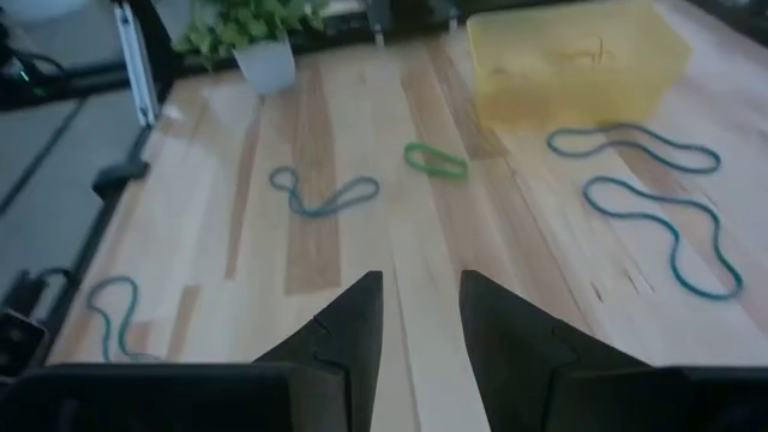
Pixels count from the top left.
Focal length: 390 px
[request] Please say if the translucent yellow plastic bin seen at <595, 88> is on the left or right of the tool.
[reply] right
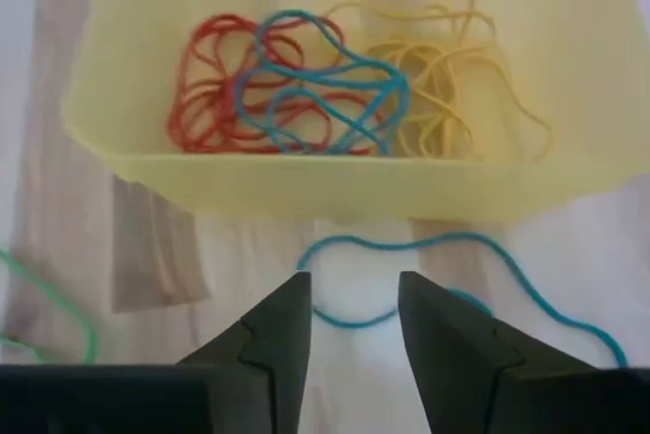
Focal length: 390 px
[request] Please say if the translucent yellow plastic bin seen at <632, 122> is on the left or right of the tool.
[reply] right
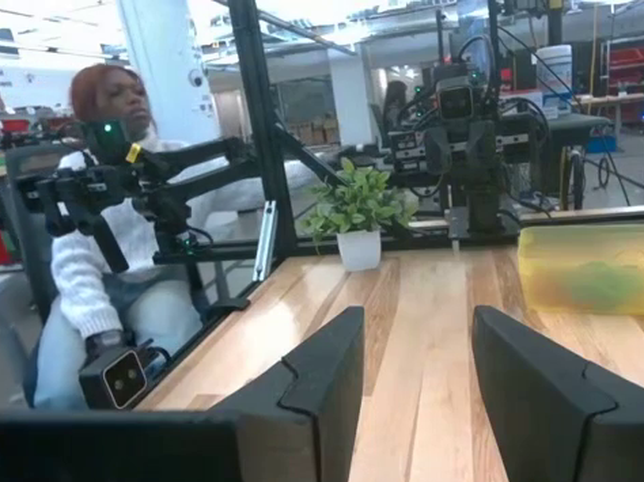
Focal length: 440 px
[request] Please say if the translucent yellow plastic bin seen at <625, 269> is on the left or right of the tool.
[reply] right
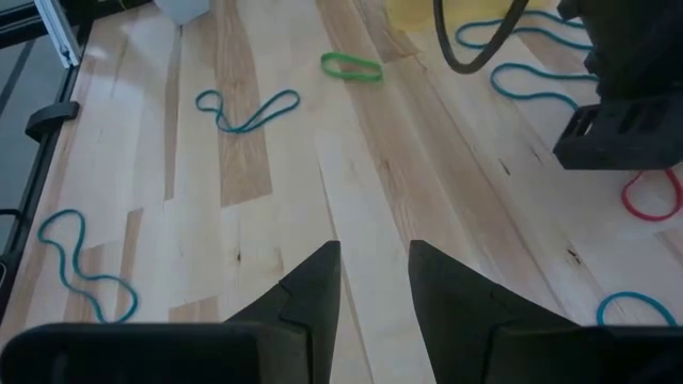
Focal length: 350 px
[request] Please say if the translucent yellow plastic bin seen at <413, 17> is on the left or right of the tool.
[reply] right
